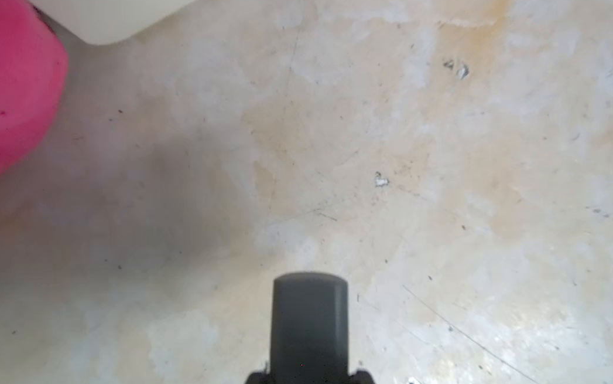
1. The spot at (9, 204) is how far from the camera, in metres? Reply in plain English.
The spot at (9, 204) appears at a camera distance of 0.149 metres.
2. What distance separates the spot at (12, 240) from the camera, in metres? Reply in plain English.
The distance from the camera to the spot at (12, 240) is 0.149 metres.
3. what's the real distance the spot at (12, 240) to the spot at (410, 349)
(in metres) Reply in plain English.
The estimated distance from the spot at (410, 349) to the spot at (12, 240) is 0.157 metres.
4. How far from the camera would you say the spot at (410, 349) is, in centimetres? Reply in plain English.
The camera sees the spot at (410, 349) at a depth of 16.1 centimetres.
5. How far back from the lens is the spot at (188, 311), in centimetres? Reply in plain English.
In this image, the depth of the spot at (188, 311) is roughly 15.5 centimetres.
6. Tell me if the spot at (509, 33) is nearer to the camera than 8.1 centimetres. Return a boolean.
False
